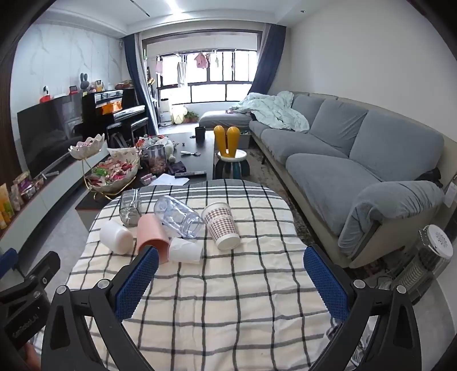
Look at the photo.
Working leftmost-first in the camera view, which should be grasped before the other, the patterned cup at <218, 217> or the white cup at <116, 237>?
the white cup

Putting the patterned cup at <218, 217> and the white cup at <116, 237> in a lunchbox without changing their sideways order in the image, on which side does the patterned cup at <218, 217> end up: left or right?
right

